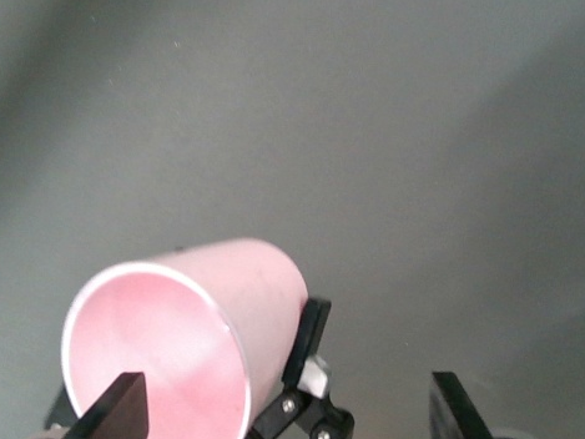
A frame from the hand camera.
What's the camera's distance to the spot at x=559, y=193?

Approx. 21.7in.

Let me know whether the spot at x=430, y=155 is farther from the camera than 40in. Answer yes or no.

No.

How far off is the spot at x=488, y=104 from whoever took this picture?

Approx. 21.0in.

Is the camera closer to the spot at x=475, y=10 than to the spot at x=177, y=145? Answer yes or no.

Yes.

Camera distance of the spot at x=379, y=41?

Approx. 21.0in.

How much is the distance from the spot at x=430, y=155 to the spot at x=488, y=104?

Approx. 3.3in.

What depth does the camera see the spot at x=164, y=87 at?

Approx. 23.6in.

